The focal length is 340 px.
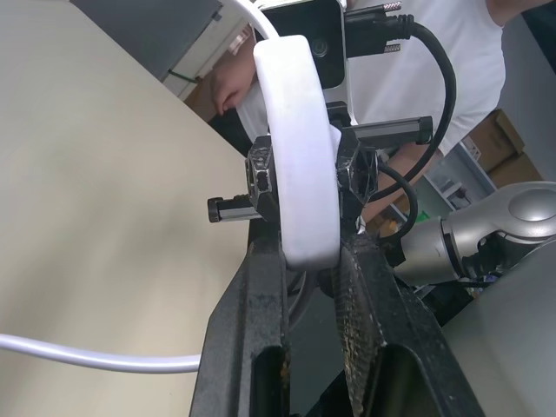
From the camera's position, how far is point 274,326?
0.062 metres

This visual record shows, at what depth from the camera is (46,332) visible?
0.676ft

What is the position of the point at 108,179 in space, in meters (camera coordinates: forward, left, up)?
(0.337, 0.168, 0.030)

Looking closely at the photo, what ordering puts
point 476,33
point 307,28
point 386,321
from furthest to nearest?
point 476,33 → point 307,28 → point 386,321

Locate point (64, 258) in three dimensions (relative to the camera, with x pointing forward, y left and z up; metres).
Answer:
(0.247, 0.156, -0.036)

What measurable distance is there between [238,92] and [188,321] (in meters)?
0.596

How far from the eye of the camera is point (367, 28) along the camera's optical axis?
17.2cm

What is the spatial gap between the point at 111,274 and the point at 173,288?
5.8 centimetres

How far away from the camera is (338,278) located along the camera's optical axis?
0.086 metres

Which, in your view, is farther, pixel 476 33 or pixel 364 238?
pixel 476 33

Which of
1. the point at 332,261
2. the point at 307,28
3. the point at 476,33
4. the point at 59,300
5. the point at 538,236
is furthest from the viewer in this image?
the point at 476,33

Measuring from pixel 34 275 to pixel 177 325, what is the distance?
0.113 m

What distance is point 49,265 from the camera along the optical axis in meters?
0.235

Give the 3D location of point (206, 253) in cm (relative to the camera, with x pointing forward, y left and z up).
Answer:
(38.0, 7.9, -4.8)

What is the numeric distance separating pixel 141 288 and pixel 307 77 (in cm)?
25.2

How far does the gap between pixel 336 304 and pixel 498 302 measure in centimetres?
25.9

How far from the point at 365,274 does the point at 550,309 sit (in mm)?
268

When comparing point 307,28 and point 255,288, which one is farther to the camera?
point 307,28

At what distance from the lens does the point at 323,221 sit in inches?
3.22

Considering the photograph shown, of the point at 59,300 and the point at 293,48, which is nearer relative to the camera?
the point at 293,48

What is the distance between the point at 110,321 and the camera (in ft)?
0.800

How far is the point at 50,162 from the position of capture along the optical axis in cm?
29.5

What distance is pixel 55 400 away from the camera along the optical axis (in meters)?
0.188
